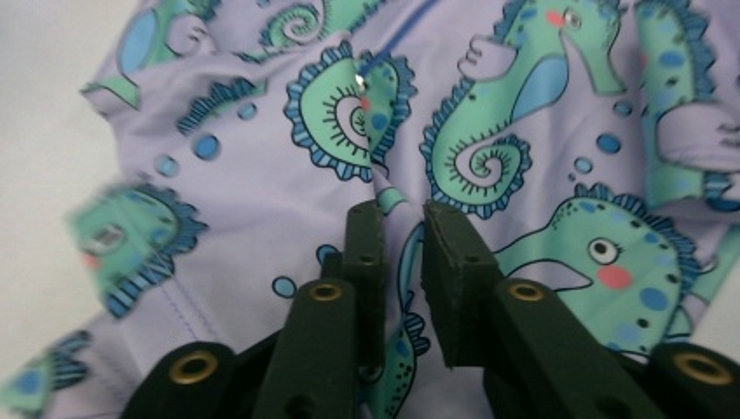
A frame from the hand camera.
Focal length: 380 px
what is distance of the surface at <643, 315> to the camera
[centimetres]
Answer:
10.3 cm
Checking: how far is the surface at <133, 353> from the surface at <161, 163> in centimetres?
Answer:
6.0 cm
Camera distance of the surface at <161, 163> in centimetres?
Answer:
12.2 cm
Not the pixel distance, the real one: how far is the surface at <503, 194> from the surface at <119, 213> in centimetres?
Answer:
11.7 cm
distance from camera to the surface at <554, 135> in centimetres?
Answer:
13.0 cm
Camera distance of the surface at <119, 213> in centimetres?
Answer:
10.7 cm
